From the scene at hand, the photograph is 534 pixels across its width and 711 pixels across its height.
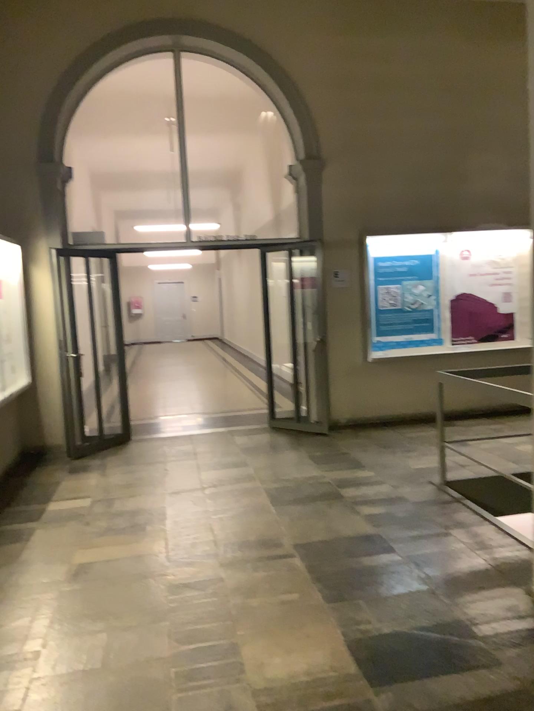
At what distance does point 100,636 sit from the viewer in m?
2.79

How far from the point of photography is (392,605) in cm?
293

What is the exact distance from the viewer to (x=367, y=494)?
4512mm

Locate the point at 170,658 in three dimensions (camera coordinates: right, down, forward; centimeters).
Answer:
(-42, 136, 259)

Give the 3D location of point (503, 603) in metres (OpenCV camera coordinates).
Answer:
(1.16, 1.25, 2.90)

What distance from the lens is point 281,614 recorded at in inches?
114

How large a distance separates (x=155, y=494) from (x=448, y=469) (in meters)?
2.38

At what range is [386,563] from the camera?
11.1ft

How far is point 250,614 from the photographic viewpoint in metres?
2.91

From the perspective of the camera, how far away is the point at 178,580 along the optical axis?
3.29 m

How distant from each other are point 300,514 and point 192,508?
0.82 m

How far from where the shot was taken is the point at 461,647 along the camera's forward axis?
2.56 meters

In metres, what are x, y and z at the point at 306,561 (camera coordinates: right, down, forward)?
(0.23, 1.24, 3.45)

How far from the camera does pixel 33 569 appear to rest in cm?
352
